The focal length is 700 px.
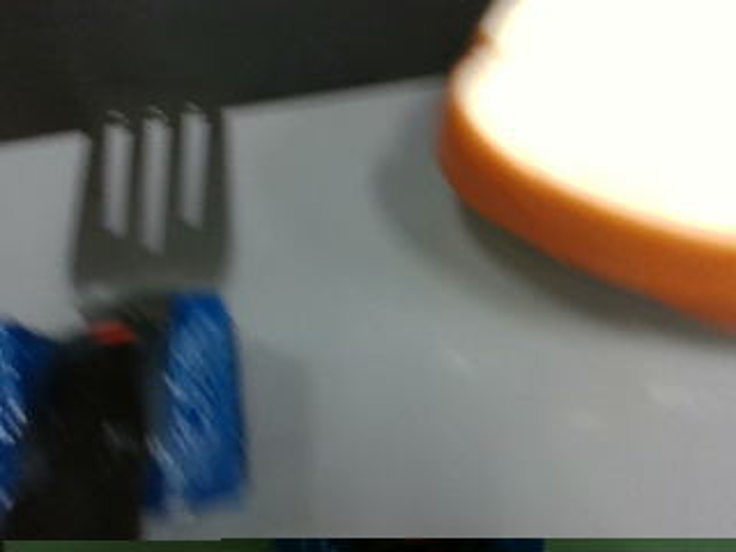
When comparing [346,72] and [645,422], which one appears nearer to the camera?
[645,422]

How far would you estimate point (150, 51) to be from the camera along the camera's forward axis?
221 millimetres

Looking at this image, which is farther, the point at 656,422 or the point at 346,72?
the point at 346,72

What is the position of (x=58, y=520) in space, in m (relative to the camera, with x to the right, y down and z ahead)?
(-0.051, 0.039, 0.112)

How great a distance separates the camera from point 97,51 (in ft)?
0.710

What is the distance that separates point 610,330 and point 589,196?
0.185ft

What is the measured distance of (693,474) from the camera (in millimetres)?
168

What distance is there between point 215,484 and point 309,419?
0.047 meters

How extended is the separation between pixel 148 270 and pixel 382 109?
9.2 centimetres

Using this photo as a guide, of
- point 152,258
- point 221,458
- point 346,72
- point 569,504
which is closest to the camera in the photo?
point 221,458

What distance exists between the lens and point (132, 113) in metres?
0.225

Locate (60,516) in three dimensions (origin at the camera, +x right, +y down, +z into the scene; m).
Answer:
(-0.050, 0.038, 0.112)

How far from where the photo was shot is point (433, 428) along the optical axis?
17.1 cm

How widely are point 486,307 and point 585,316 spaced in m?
0.027

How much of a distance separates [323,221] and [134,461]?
0.328ft

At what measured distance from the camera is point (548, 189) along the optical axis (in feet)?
0.485

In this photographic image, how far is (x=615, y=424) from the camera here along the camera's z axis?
17.4 cm

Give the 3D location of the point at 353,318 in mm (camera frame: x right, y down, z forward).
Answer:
(-7, 12, 187)

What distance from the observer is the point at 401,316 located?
0.617 ft

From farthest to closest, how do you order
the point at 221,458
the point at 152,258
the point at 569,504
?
the point at 152,258, the point at 569,504, the point at 221,458

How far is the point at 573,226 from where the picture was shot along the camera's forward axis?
0.492 feet

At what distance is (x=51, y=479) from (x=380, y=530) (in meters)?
0.073

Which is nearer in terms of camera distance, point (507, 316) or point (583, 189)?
point (583, 189)
